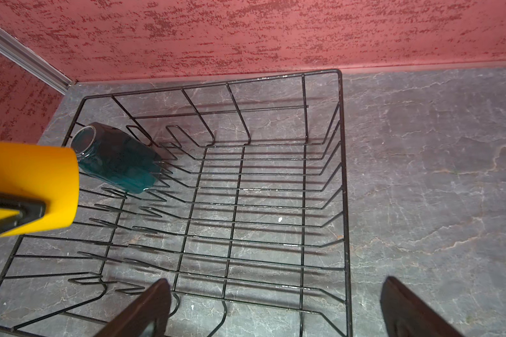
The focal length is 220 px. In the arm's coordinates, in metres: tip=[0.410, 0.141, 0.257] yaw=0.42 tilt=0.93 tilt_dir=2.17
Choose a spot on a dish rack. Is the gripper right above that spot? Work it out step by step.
Dish rack: pixel (236, 227)
Where the gripper would land: (312, 284)
Gap right in the picture ≈ -0.119 m
Gap up in the picture ≈ 0.078 m
Picture right, in the arm's axes = (cos(yaw), sin(yaw)) = (cos(0.42), sin(0.42)) = (0.913, 0.408)
Picture up, in the arm's axes = (-sin(yaw), cos(yaw)) = (-0.408, 0.913)
Move = gap right · picture right + gap up · picture up = -0.119 · (0.913, 0.408) + 0.078 · (-0.408, 0.913) = (-0.140, 0.023) m
Goal = tip + move = (0.410, 0.141) + (-0.140, 0.023) = (0.270, 0.164) m
Distance to move = √((-0.140)² + 0.023²) = 0.142 m
Lined up (within 0.02 m)? 0.142 ≥ 0.02, so no
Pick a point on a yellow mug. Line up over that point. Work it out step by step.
Yellow mug: pixel (22, 178)
Where the gripper would land: (312, 284)
Gap right in the picture ≈ -0.225 m
Gap up in the picture ≈ 0.077 m
Picture right, in the arm's axes = (cos(yaw), sin(yaw)) = (cos(0.42), sin(0.42)) = (0.913, 0.408)
Picture up, in the arm's axes = (-sin(yaw), cos(yaw)) = (-0.408, 0.913)
Move = gap right · picture right + gap up · picture up = -0.225 · (0.913, 0.408) + 0.077 · (-0.408, 0.913) = (-0.237, -0.021) m
Goal = tip + move = (0.410, 0.141) + (-0.237, -0.021) = (0.173, 0.120) m
Distance to move = √((-0.237)² + (-0.021)²) = 0.238 m
Lined up before the move (within 0.02 m)? 0.238 ≥ 0.02, so no
